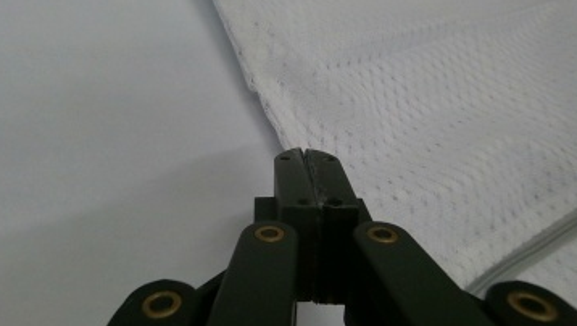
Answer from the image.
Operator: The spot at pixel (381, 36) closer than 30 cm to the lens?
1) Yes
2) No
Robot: 1
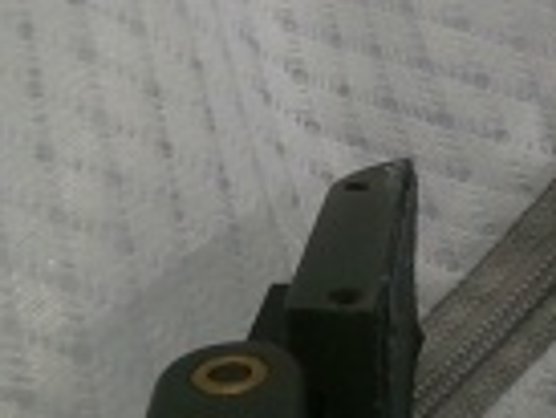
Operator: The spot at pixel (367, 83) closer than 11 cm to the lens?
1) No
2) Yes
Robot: 1
